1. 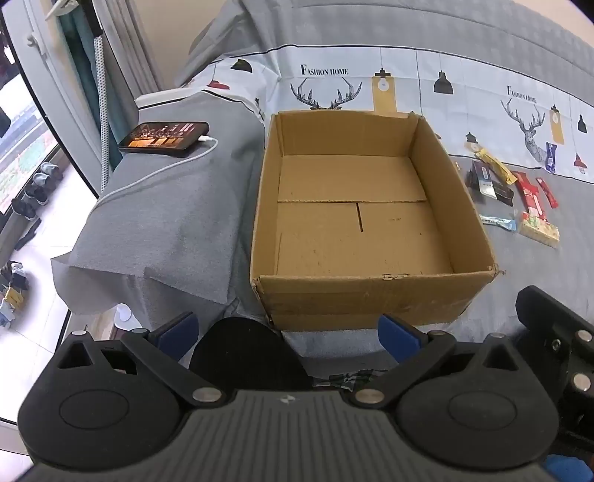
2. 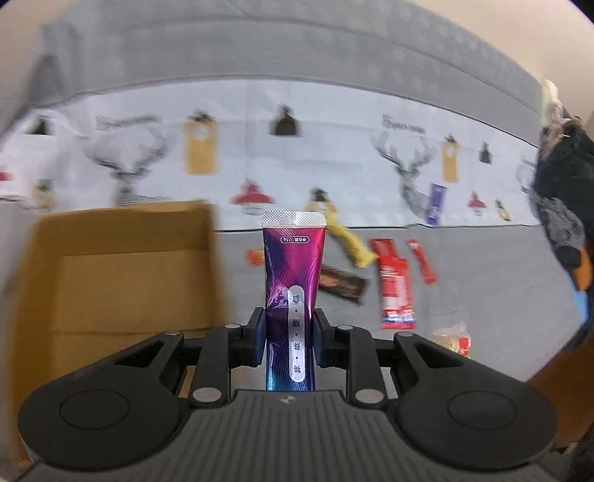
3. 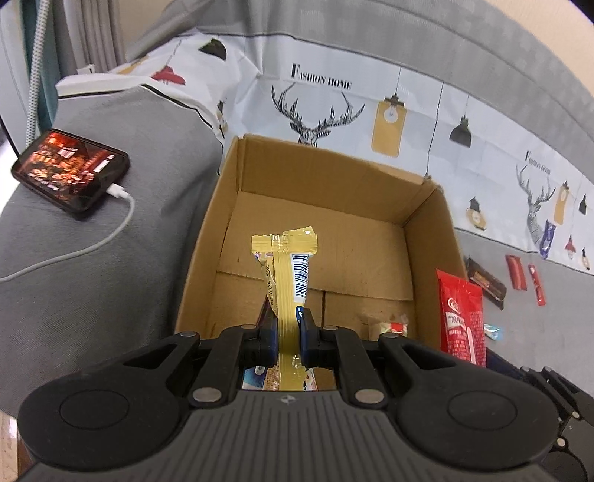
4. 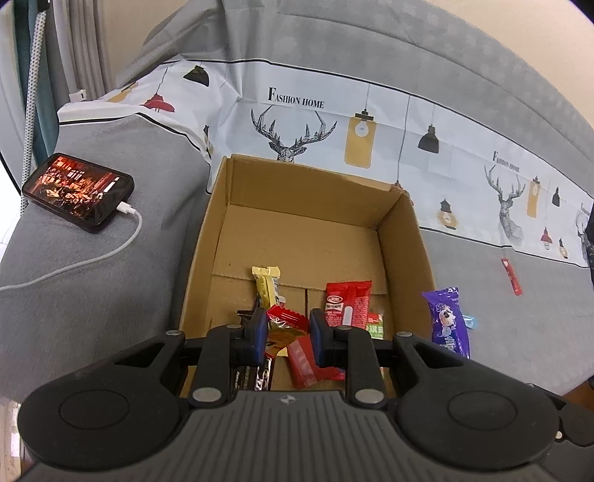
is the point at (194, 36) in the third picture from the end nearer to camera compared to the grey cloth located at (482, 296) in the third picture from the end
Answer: yes
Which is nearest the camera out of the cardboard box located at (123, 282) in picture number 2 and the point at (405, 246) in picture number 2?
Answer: Pretty sure it's the cardboard box located at (123, 282) in picture number 2.
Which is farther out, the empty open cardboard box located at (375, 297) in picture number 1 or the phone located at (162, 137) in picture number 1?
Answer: The phone is farther.
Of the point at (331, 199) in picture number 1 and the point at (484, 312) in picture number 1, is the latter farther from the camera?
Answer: no
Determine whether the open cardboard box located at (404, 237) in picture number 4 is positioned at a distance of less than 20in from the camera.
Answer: yes
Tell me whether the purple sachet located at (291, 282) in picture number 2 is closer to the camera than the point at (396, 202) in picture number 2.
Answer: yes
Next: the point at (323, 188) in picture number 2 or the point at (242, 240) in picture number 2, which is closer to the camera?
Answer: The point at (242, 240) in picture number 2 is in front.
